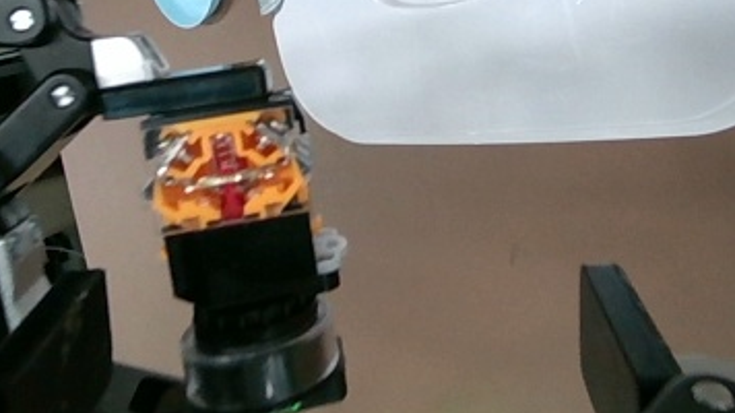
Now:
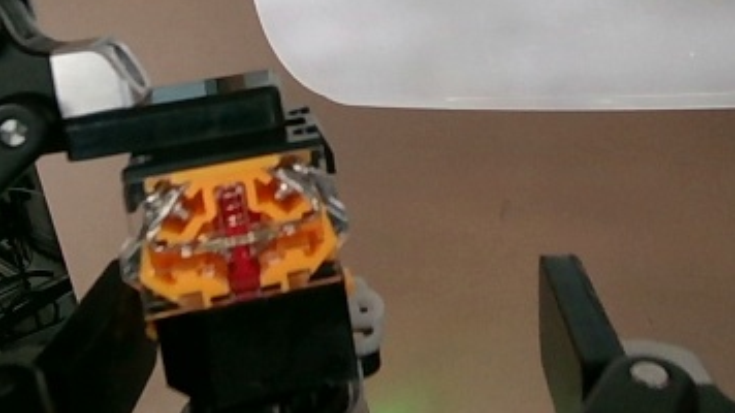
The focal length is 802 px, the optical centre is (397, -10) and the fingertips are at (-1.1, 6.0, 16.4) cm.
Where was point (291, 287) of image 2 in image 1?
[267, 216]
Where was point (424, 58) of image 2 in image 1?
[424, 96]
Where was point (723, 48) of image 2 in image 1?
[674, 80]
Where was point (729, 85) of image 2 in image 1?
[681, 113]
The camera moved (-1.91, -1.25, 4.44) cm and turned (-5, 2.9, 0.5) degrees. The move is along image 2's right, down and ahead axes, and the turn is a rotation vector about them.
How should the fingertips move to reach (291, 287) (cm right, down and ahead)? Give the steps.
Same point in image 1: (267, 216)
Lens distortion: small
With the camera's turn undone = (267, 216) rotated by (5, -2.9, -0.5) degrees = (230, 145)
Disparity in y = 145 - 287 = -142 px
Pixels from centre = 145 - (-10) = 155 px
Depth = (focal length * move down - pixels from centre * move ahead) / disparity = (802 * (-1.25) - 155 * 4.44) / (-142) = (-1002.5 - 688.2) / (-142) = -1690.7 / (-142) = 11.9 cm
Right of the camera = (x - centre x) * depth / focal length = (291 - 397) * 11.9 / 802 = -1.6 cm
Down from the camera = (y - centre y) * depth / focal length = (287 - (-10)) * 11.9 / 802 = 4.4 cm
Offset = (right, down, depth) - fingertips = (-1.6, 4.4, 11.9) - (-1.1, 6.0, 16.4) = (-0.5, -1.6, -4.5) cm
Between the fingers? no
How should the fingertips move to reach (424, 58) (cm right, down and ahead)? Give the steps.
Same point in image 1: (424, 96)
Lens distortion: small
With the camera's turn undone = (424, 96) rotated by (5, -2.9, -0.5) degrees = (384, 25)
Disparity in x = 384 - 424 = -40 px
Pixels from centre = 384 - 397 = -13 px
Depth = (focal length * move right - pixels from centre * move ahead) / disparity = (802 * (-1.91) - (-13) * 4.44) / (-40) = (-1531.82 - (-57.72)) / (-40) = -1474.1 / (-40) = 36.9 cm
Right of the camera = (x - centre x) * depth / focal length = (424 - 397) * 36.9 / 802 = 1.2 cm
Down from the camera = (y - centre y) * depth / focal length = (58 - (-10)) * 36.9 / 802 = 3.1 cm
Offset = (right, down, depth) - fingertips = (1.2, 3.1, 36.9) - (-1.1, 6.0, 16.4) = (2.3, -2.9, 20.5) cm
Between the fingers? no
